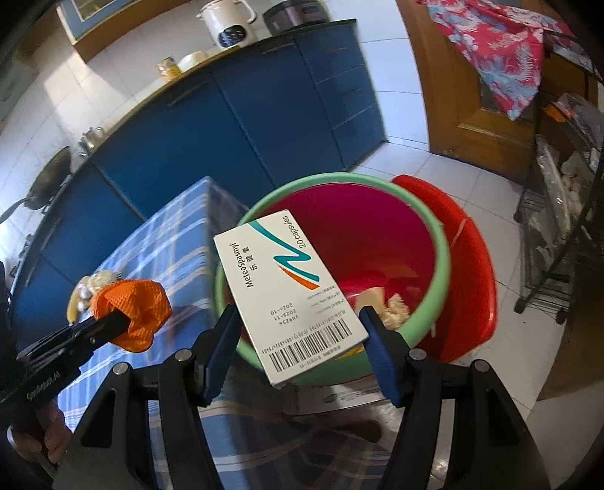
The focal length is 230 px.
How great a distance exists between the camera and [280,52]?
2.098 ft

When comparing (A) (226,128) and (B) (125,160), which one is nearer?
(B) (125,160)

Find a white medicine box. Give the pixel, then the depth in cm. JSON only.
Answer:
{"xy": [286, 286], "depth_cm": 11.0}

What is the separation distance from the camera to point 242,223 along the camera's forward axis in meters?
0.289

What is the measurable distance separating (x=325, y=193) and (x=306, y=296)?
0.223 m

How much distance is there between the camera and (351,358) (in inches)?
5.50

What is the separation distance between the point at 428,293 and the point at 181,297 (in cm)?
24.2

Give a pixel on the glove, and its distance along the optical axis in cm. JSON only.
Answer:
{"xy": [132, 313], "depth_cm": 13.3}

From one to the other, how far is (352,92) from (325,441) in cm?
127.5

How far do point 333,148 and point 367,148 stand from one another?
274 millimetres

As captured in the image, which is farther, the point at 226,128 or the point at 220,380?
the point at 226,128

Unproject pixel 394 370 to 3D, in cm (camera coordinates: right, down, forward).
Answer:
(3.4, 4.3, 7.0)

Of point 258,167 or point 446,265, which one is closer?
point 446,265

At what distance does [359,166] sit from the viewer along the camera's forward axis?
3.865ft

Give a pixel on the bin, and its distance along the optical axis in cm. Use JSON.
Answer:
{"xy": [441, 241], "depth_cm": 17.4}

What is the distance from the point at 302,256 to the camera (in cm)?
12.0

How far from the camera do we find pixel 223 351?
0.084 m

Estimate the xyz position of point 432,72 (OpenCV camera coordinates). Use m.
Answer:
(0.570, -0.764, 0.657)

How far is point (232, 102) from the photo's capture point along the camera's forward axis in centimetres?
65.4

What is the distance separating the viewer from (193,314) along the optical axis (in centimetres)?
21.0

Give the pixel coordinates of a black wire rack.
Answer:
(558,211)
